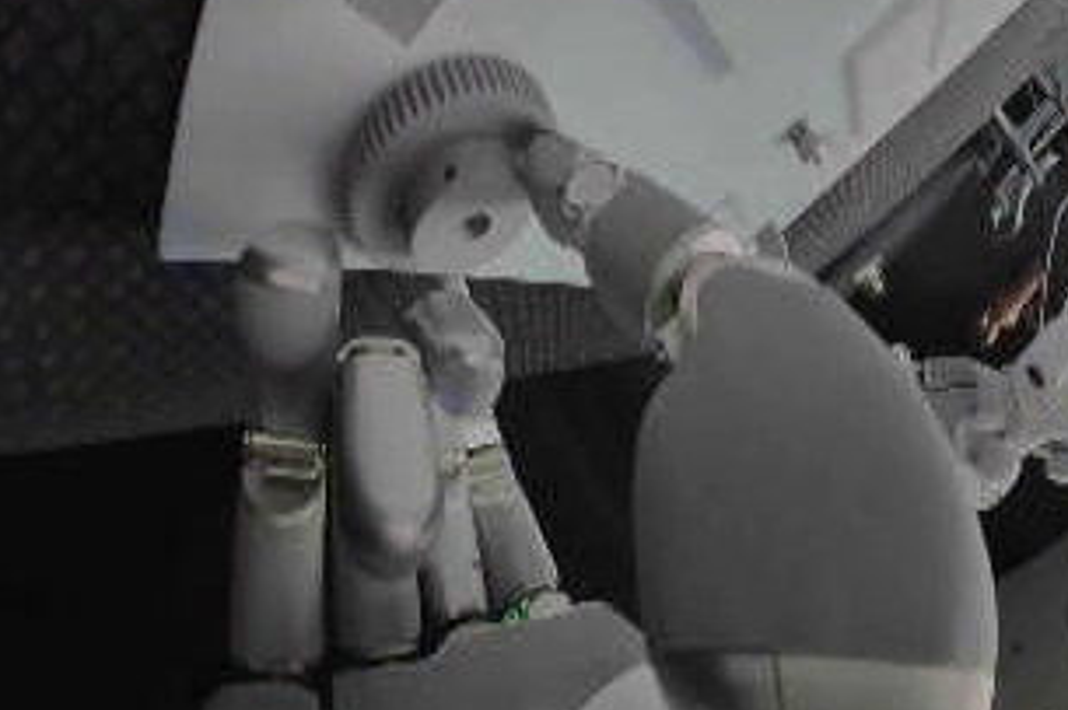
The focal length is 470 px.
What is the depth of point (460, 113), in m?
0.103
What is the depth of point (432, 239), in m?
0.119
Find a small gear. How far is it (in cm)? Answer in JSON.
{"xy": [428, 110], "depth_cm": 9.8}
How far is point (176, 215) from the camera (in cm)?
8.8
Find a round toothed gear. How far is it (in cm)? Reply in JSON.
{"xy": [428, 180], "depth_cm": 10.9}
